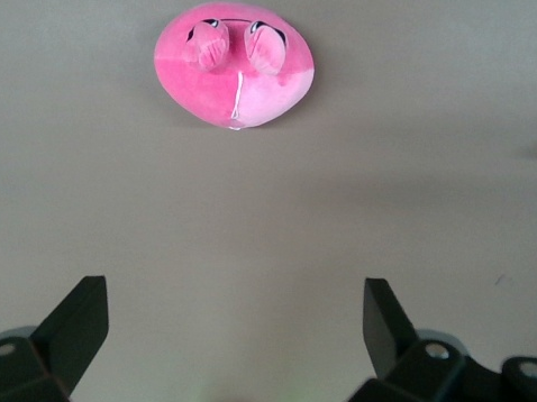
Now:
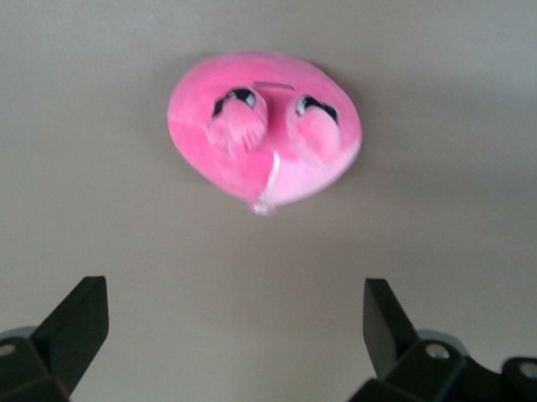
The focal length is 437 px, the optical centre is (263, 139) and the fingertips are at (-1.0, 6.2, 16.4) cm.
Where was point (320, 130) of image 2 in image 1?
[267, 40]
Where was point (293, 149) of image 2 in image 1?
[253, 67]
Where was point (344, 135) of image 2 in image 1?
[293, 57]
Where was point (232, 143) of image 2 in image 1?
[201, 54]
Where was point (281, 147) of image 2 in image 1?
[243, 67]
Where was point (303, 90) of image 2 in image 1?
[258, 20]
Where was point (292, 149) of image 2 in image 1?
[252, 68]
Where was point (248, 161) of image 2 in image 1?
[219, 81]
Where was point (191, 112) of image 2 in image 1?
[172, 49]
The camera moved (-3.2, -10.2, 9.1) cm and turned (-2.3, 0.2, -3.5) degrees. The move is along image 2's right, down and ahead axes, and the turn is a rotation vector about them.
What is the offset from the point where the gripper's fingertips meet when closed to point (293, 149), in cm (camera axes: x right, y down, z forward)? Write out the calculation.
Same point in image 1: (253, 67)
Lens distortion: small
With the camera's turn undone = (253, 67) rotated by (2.3, -0.2, 3.5) degrees = (256, 48)
Parallax in y = 48 - 149 = -101 px
Pixels from centre = 48 - 139 = -91 px
Depth = (focal length × move down - pixels from centre × move ahead) / parallax = (437 × (-10.2) - (-91) × 9.1) / (-101) = (-4457.4 - (-828.1)) / (-101) = -3629.3 / (-101) = 35.9 cm
Right of the camera = (x - centre x) × depth / focal length = (293 - 263) × 35.9 / 437 = 2.5 cm
Down from the camera = (y - centre y) × depth / focal length = (149 - 139) × 35.9 / 437 = 0.8 cm
Offset = (right, down, depth) - fingertips = (2.5, 0.8, 35.9) - (-1.0, 6.2, 16.4) = (3.5, -5.4, 19.5) cm
Between the fingers? no
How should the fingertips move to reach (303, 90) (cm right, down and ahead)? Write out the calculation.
Same point in image 1: (258, 20)
Lens distortion: small
With the camera's turn undone = (258, 20) rotated by (2.3, -0.2, 3.5) degrees = (264, 1)
Parallax in y = 1 - 90 = -89 px
Pixels from centre = 1 - 139 = -138 px
Depth = (focal length × move down - pixels from centre × move ahead) / parallax = (437 × (-10.2) - (-138) × 9.1) / (-89) = (-4457.4 - (-1255.8)) / (-89) = -3201.6 / (-89) = 36.0 cm
Right of the camera = (x - centre x) × depth / focal length = (303 - 263) × 36.0 / 437 = 3.3 cm
Down from the camera = (y - centre y) × depth / focal length = (90 - 139) × 36.0 / 437 = -4.0 cm
Offset = (right, down, depth) - fingertips = (3.3, -4.0, 36.0) - (-1.0, 6.2, 16.4) = (4.3, -10.2, 19.6) cm
Between the fingers? no
